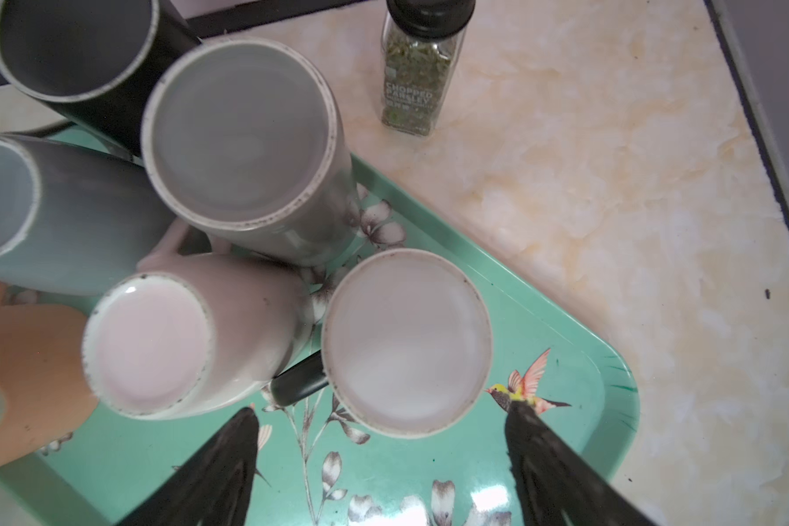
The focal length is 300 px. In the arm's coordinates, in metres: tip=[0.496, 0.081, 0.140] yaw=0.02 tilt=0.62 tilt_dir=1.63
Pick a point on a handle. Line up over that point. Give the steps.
Handle: at (302, 379)
Spot straight below the gripper: (378, 400)
Error right in the image: about -0.039 m
Error up in the image: about -0.001 m
Image right, in the arm's axes = (cos(yaw), sin(yaw)) = (cos(0.02), sin(0.02)) = (1.000, 0.020)
Image up, in the arm's axes = (-sin(yaw), cos(yaw)) = (-0.020, 1.000)
Move = error right * image right + error up * image up = -0.039 * (1.000, 0.020) + (-0.001) * (-0.020, 1.000) = (-0.039, -0.002) m
New position = tip + move = (0.496, 0.081) + (-0.039, -0.002) = (0.457, 0.079) m
Length of the move = sqrt((-0.039)^2 + (-0.002)^2) = 0.039 m
Lined up already (within 0.02 m)? 0.039 >= 0.02, so no
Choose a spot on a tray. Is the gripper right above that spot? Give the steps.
Tray: at (443, 474)
Spot straight below the gripper: (378, 400)
Error right in the image: about 0.042 m
Error up in the image: about -0.078 m
Image right, in the arm's axes = (cos(yaw), sin(yaw)) = (cos(0.02), sin(0.02)) = (1.000, 0.020)
Image up, in the arm's axes = (-sin(yaw), cos(yaw)) = (-0.020, 1.000)
Move = error right * image right + error up * image up = 0.042 * (1.000, 0.020) + (-0.078) * (-0.020, 1.000) = (0.044, -0.077) m
New position = tip + move = (0.496, 0.081) + (0.044, -0.077) = (0.540, 0.004) m
Length of the move = sqrt(0.044^2 + (-0.077)^2) = 0.089 m
Lined up (within 0.02 m)? 0.089 >= 0.02, so no
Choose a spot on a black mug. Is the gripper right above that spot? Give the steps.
Black mug: at (85, 56)
Spot straight below the gripper: (378, 400)
Error right in the image: about -0.134 m
Error up in the image: about 0.141 m
Image right, in the arm's axes = (cos(yaw), sin(yaw)) = (cos(0.02), sin(0.02)) = (1.000, 0.020)
Image up, in the arm's axes = (-sin(yaw), cos(yaw)) = (-0.020, 1.000)
Move = error right * image right + error up * image up = -0.134 * (1.000, 0.020) + 0.141 * (-0.020, 1.000) = (-0.137, 0.138) m
New position = tip + move = (0.496, 0.081) + (-0.137, 0.138) = (0.359, 0.219) m
Length of the move = sqrt((-0.137)^2 + 0.138^2) = 0.194 m
Lined up (within 0.02 m)? 0.194 >= 0.02, so no
